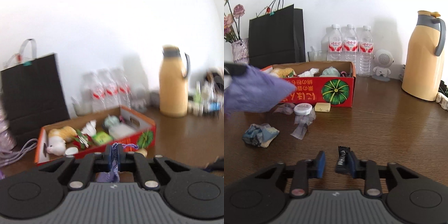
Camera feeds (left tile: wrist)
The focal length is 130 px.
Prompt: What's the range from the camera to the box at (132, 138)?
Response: 0.315 m.

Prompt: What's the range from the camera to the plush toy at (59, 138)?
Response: 0.386 m.

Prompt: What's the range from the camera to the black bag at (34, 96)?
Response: 0.407 m.

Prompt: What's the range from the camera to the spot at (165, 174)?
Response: 0.068 m.

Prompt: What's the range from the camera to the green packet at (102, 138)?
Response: 0.405 m.

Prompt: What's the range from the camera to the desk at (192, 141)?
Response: 0.335 m.

